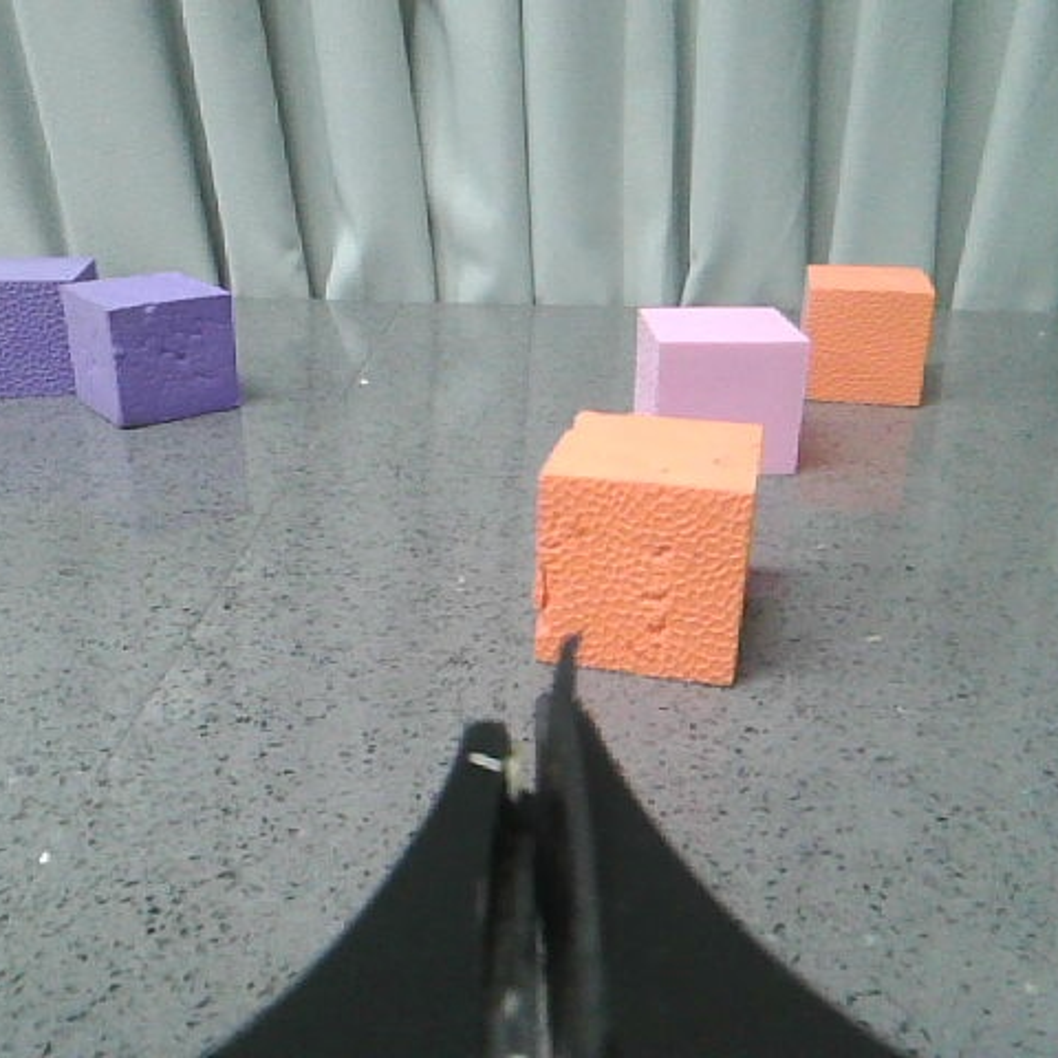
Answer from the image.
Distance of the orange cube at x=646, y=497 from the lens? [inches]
11.6 in

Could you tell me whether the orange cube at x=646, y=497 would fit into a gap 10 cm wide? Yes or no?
Yes

